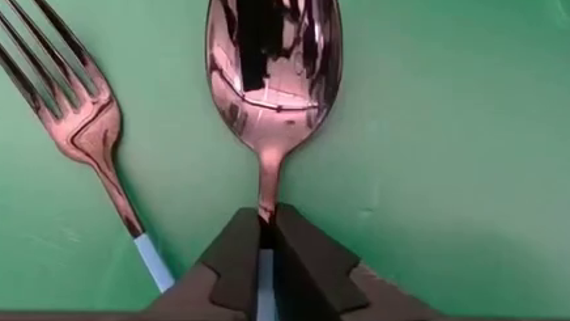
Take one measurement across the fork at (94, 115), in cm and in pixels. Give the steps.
Real span ~ 1.9 cm
Edge pixels: (55, 144), (117, 100)
Span in pixels = sqrt((117 - 55)**2 + (144 - 100)**2) = 76 px
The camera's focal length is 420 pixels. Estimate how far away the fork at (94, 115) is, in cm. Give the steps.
Depth = focal length * real span / span in pixels = 420 * 1.9 / 76 = 10.5 cm
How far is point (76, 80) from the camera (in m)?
0.104
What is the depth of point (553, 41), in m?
0.093
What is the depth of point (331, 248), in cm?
7.9
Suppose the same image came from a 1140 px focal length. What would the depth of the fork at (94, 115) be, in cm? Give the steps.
Depth = focal length * real span / span in pixels = 1140 * 1.9 / 76 = 28.5 cm
